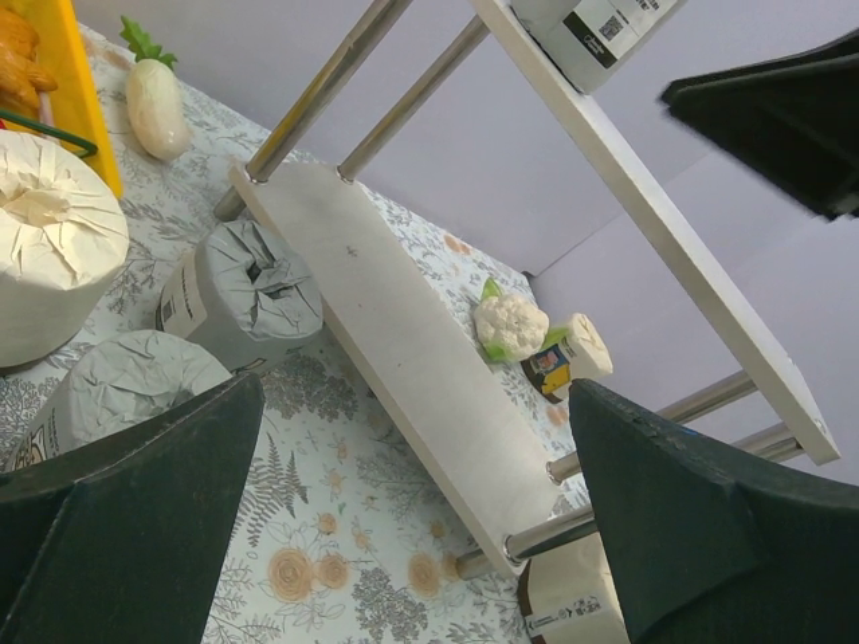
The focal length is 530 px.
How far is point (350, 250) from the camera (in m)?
0.599
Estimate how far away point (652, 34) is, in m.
0.422
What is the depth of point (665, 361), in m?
0.929
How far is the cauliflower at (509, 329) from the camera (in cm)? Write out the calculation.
True size ≈ 11.8 cm
Edges: (475, 311), (541, 346)
Size in pixels = sqrt((541 - 475)^2 + (346 - 311)^2) = 75 px
Distance = focal length * true size / size in pixels = 530 * 11.8 / 75 = 83.4 cm
